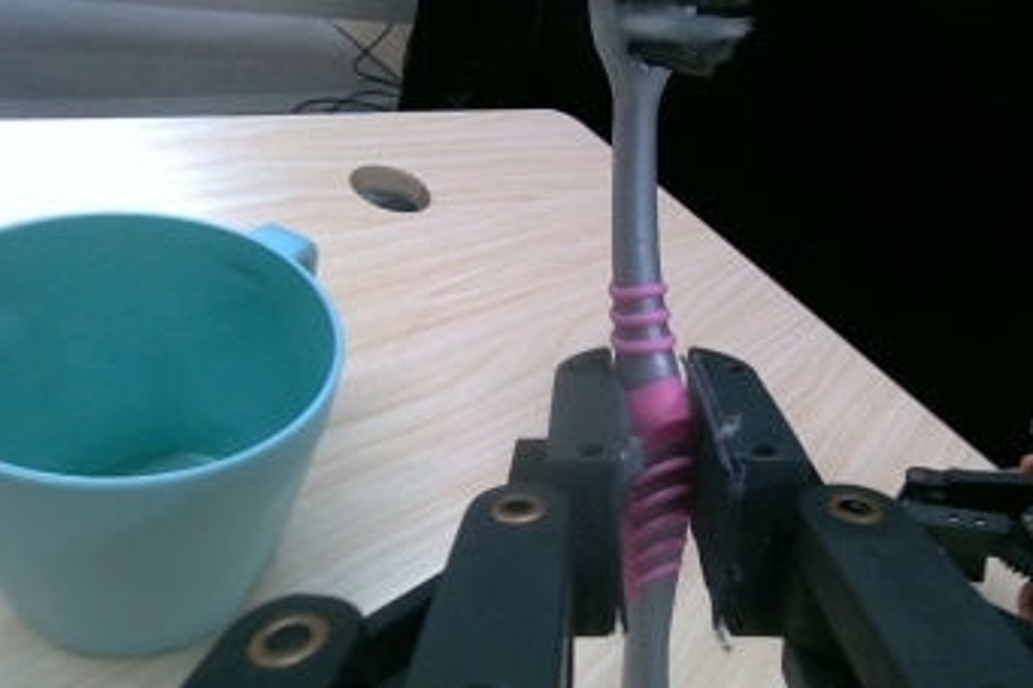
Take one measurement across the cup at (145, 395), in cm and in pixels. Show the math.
Actual size ≈ 12.0 cm
Endpoints: (145, 216), (145, 653)
Apparent size = 653 - 216 = 437 px
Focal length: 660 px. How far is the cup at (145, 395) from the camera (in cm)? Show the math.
Depth = focal length · actual size / apparent size = 660 · 12.0 / 437 = 18.1 cm
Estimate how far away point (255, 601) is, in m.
0.21
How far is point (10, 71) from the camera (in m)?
1.27
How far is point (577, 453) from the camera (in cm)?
7.7
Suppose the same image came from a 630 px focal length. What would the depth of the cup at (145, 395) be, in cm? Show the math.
Depth = focal length · actual size / apparent size = 630 · 12.0 / 437 = 17.3 cm
